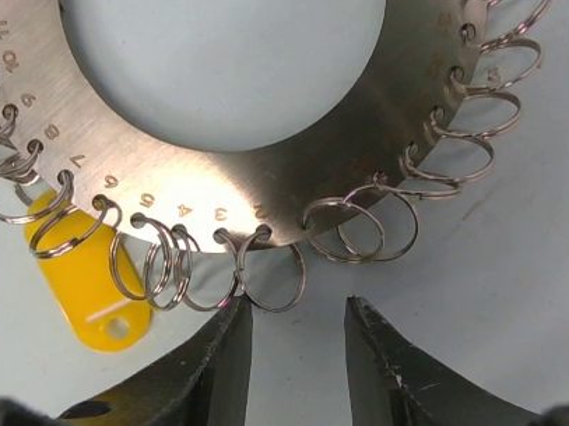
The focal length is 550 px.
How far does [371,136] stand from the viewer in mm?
147

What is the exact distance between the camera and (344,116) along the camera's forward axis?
5.82 inches

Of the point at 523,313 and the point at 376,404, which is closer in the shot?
the point at 376,404

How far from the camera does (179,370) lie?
0.304 ft

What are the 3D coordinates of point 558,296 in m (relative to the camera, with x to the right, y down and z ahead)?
(0.076, 0.023, 0.148)

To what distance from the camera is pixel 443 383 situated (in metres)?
0.085

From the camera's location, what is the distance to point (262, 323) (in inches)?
6.09

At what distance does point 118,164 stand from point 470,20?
102 millimetres

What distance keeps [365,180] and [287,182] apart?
0.069ft

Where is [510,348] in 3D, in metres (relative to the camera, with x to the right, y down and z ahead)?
(0.064, 0.038, 0.149)

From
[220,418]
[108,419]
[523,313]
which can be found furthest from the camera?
[523,313]

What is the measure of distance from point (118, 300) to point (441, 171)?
9.7cm

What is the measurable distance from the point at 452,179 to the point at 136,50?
9.3cm

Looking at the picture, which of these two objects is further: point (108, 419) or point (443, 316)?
point (443, 316)

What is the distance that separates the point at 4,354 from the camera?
0.161 metres

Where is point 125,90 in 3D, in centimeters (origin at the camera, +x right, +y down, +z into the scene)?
(-4.4, -3.4, 15.5)

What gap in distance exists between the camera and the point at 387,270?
0.497 feet

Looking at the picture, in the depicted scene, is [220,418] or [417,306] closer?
[220,418]

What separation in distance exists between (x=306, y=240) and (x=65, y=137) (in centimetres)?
7.2

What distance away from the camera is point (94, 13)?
0.507 feet

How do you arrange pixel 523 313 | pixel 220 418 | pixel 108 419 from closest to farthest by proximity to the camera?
pixel 108 419
pixel 220 418
pixel 523 313

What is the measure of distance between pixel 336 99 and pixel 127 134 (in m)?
0.057

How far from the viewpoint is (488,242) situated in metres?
0.149
